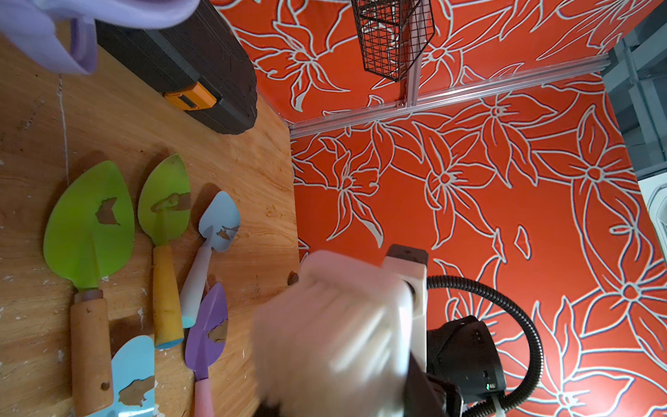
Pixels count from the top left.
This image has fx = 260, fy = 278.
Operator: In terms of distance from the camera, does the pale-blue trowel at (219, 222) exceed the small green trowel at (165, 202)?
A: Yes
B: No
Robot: A
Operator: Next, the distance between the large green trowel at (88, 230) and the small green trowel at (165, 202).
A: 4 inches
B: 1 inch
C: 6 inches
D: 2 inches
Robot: A
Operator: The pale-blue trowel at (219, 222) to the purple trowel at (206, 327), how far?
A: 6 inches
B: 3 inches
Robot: A
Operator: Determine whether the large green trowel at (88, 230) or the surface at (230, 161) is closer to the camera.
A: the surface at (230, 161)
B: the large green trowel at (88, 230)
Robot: B
